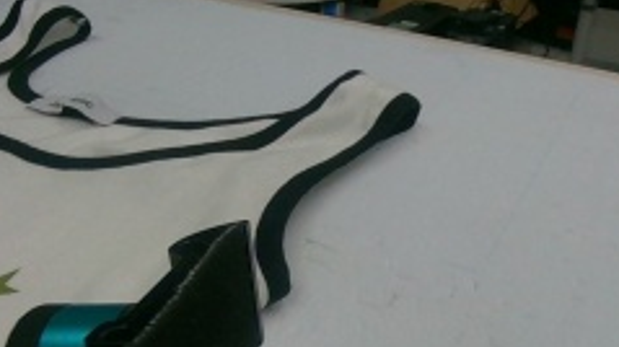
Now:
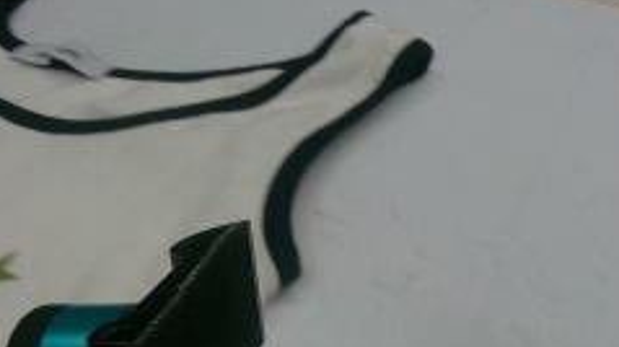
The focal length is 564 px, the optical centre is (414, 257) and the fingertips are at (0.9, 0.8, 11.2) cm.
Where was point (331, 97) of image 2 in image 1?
[324, 141]
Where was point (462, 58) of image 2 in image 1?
[448, 114]
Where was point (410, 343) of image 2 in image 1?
out of view
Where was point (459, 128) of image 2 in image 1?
[444, 170]
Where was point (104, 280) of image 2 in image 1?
[102, 292]
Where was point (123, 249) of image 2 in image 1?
[121, 266]
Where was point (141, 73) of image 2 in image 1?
[147, 122]
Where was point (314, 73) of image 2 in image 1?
[309, 122]
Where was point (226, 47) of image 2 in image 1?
[228, 101]
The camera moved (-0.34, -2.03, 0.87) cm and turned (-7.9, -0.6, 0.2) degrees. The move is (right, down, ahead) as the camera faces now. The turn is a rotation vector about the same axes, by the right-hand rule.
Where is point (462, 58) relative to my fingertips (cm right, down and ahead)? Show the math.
Match in image 1: (448, 114)
Lens distortion: small
Corrected for the turn = (448, 114) rotated by (7.9, 0.6, -0.2) degrees = (455, 27)
Parallax in y = 27 − 58 = -31 px
Pixels from centre = 27 − 257 = -230 px
Depth = (focal length × move down − pixels from centre × move ahead) ÷ parallax = (564 × (-2.03) − (-230) × 0.87) ÷ (-31) = (-1144.92 − (-200.1)) ÷ (-31) = -944.82 ÷ (-31) = 30.5 cm
Right of the camera = (x − centre x) × depth ÷ focal length = (462 − 414) × 30.5 ÷ 564 = 2.6 cm
Down from the camera = (y − centre y) × depth ÷ focal length = (58 − 257) × 30.5 ÷ 564 = -10.8 cm
Offset = (right, down, depth) − fingertips = (2.6, -10.8, 30.5) − (0.9, 0.8, 11.2) = (1.7, -11.6, 19.3) cm
Between the fingers? no
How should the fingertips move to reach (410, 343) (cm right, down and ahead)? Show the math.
Match in image 1: out of view, so can't triangulate
Depth by eye ≈ 16.9 cm
Right of the camera = (x − centre x) × depth ÷ focal length = (410 − 414) × 16.9 ÷ 564 = -0.1 cm
Down from the camera = (y − centre y) × depth ÷ focal length = (343 − 257) × 16.9 ÷ 564 = 2.6 cm
Offset = (right, down, depth) − fingertips = (-0.1, 2.6, 16.9) − (0.9, 0.8, 11.2) = (-1.0, 1.8, 5.7) cm
Between the fingers? no
